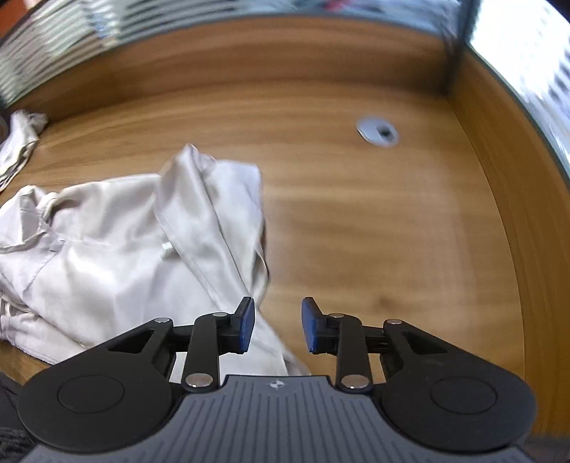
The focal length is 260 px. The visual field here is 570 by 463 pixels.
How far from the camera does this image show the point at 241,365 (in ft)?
0.632

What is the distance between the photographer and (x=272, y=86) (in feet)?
1.312

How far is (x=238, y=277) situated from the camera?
0.243 metres

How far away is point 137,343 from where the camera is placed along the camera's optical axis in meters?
0.076

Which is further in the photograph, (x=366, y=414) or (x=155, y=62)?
(x=155, y=62)

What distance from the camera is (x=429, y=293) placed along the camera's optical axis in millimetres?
224

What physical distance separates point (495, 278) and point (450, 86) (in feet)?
1.172

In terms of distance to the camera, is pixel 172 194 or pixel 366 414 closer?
pixel 366 414

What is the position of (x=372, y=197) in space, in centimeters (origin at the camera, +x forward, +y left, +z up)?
(27.9, -10.6, 4.7)

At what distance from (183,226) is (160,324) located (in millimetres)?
193

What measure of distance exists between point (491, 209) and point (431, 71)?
272 millimetres

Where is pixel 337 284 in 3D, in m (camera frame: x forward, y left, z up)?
(0.239, -0.056, -0.040)

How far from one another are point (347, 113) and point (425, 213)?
0.191 m

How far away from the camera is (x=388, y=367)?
7.5cm

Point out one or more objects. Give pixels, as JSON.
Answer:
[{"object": "round grey cable grommet", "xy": [378, 131]}]

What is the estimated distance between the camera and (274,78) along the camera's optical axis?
16.18 inches

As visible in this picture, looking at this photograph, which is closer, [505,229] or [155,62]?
[505,229]

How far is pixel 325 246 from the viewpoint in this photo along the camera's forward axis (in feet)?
0.845
